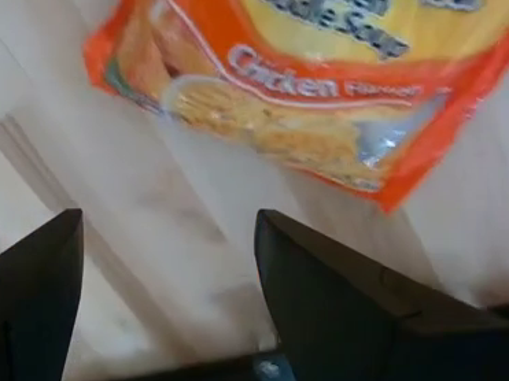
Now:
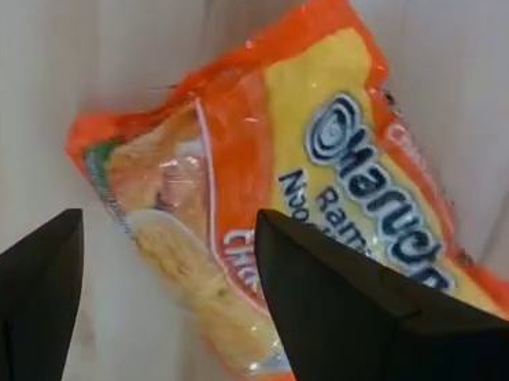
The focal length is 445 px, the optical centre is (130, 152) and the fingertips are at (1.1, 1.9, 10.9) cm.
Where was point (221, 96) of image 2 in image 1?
out of view
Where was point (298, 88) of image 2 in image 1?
out of view
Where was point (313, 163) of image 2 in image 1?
out of view
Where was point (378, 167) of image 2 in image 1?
out of view
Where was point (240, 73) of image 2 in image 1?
out of view
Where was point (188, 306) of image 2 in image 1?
[257, 145]
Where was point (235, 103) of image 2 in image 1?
out of view
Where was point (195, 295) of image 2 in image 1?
[250, 130]
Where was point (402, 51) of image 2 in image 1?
out of view
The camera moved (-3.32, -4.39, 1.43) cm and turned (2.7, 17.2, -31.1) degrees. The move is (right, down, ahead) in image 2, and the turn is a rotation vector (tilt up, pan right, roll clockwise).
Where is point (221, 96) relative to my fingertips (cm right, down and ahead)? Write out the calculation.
Match in image 1: out of view, so can't triangulate
Estimated depth ≈ 14.4 cm
Right of the camera = (x - centre x) · depth / focal length = (221 - 130) · 14.4 / 445 = 2.9 cm
Down from the camera = (y - centre y) · depth / focal length = (96 - 152) · 14.4 / 445 = -1.8 cm
Offset = (right, down, depth) - fingertips = (2.9, -1.8, 14.4) - (1.1, 1.9, 10.9) = (1.8, -3.7, 3.5) cm
Between the fingers? no
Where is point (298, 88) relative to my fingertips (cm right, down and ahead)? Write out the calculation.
Match in image 1: out of view, so can't triangulate
Estimated depth ≈ 13.5 cm
Right of the camera = (x - centre x) · depth / focal length = (298 - 130) · 13.5 / 445 = 5.1 cm
Down from the camera = (y - centre y) · depth / focal length = (88 - 152) · 13.5 / 445 = -1.9 cm
Offset = (right, down, depth) - fingertips = (5.1, -1.9, 13.5) - (1.1, 1.9, 10.9) = (4.0, -3.8, 2.6) cm
Between the fingers? no
